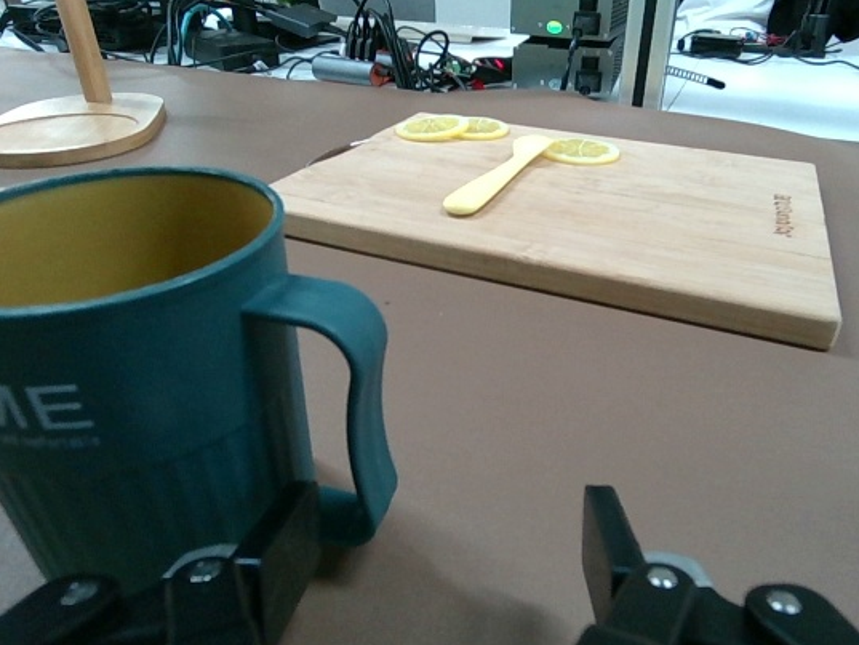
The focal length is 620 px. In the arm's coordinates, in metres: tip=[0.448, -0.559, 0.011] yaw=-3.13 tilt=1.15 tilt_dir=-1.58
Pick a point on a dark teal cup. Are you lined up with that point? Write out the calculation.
Dark teal cup: at (115, 384)
Where the gripper would land if lowered vertically: (451, 578)
Error right in the picture ≈ -0.063 m
Error up in the picture ≈ -0.017 m (measured in the arm's xy plane; from this camera angle, the point appears above the landing spot)
Picture right, in the arm's axes = (cos(yaw), sin(yaw)) = (cos(-3.13), sin(-3.13)) = (-1.000, -0.012)
Picture up, in the arm's axes = (-sin(yaw), cos(yaw)) = (0.012, -1.000)
Move = error right × picture right + error up × picture up = -0.063 × (-1.000, -0.012) + (-0.017) × (0.012, -1.000) = (0.063, 0.018) m
New position = tip + move = (0.448, -0.559) + (0.063, 0.018) = (0.511, -0.541) m
Distance to move = √(0.063² + 0.018²) = 0.066 m
Lined up (within 0.02 m)? 0.066 ≥ 0.02, so no
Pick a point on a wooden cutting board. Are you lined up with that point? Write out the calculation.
Wooden cutting board: at (695, 232)
Where the gripper would land if lowered vertically: (451, 578)
Error right in the picture ≈ 0.126 m
Error up in the picture ≈ 0.205 m
Picture right, in the arm's axes = (cos(yaw), sin(yaw)) = (cos(-3.13), sin(-3.13)) = (-1.000, -0.012)
Picture up, in the arm's axes = (-sin(yaw), cos(yaw)) = (0.012, -1.000)
Move = error right × picture right + error up × picture up = 0.126 × (-1.000, -0.012) + 0.205 × (0.012, -1.000) = (-0.124, -0.207) m
New position = tip + move = (0.448, -0.559) + (-0.124, -0.207) = (0.324, -0.766) m
Distance to move = √((-0.124)² + (-0.207)²) = 0.241 m
Lined up (within 0.02 m)? 0.241 ≥ 0.02, so no
